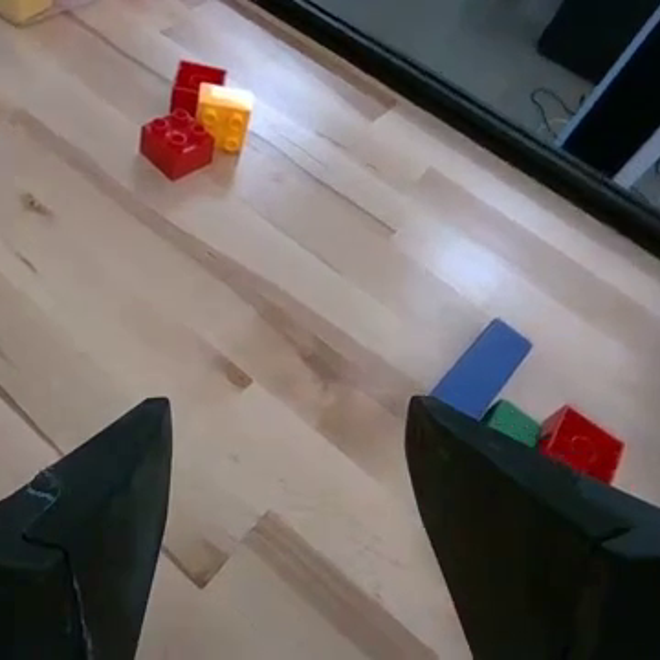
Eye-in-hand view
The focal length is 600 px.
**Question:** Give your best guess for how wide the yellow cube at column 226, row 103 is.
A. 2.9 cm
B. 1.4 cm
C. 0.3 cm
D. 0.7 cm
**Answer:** A

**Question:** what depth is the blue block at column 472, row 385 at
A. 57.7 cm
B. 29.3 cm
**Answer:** B

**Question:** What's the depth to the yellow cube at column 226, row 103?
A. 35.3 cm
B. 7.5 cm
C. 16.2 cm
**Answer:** A

